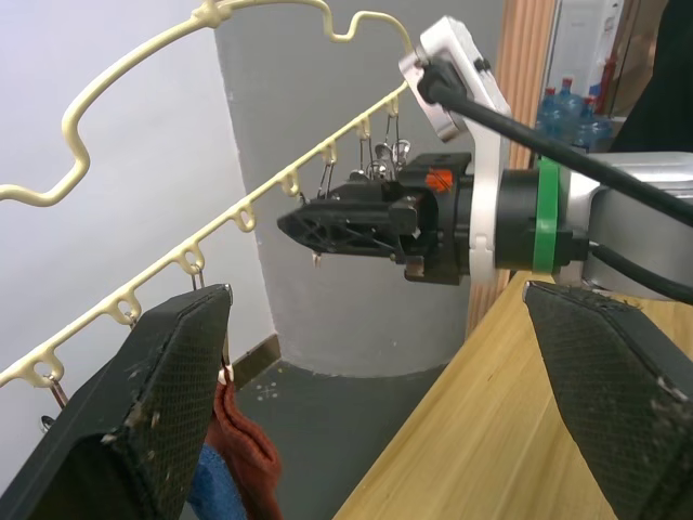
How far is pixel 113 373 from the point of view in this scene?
2.55 inches

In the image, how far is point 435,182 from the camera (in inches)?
7.41

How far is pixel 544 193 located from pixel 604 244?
0.032 m

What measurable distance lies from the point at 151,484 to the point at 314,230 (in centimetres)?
15.4

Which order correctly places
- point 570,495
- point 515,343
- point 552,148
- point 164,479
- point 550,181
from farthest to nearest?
point 515,343 → point 570,495 → point 550,181 → point 552,148 → point 164,479

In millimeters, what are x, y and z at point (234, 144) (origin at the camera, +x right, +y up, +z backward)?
(-264, 270, -1018)

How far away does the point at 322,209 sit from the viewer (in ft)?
0.664

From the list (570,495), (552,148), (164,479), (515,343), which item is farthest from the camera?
(515,343)

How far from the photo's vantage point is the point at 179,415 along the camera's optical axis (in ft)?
0.232

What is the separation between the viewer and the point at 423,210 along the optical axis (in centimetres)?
18.5

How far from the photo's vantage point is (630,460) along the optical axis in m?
0.068

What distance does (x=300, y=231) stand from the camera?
21.2 cm

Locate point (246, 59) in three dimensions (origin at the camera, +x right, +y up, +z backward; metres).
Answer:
(-0.201, 0.405, -0.866)

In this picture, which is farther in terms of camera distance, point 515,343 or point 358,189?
point 515,343

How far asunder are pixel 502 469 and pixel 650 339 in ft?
1.057

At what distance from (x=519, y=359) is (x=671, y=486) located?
0.396m

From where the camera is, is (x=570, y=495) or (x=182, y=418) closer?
(x=182, y=418)

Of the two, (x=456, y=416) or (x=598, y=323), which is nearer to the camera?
(x=598, y=323)

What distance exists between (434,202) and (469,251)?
2.7cm

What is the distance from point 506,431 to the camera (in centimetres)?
36.4

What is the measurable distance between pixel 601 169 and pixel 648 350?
0.242 feet

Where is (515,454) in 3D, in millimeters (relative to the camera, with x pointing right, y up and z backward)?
(142, -164, -347)

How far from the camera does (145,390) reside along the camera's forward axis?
6.2 centimetres
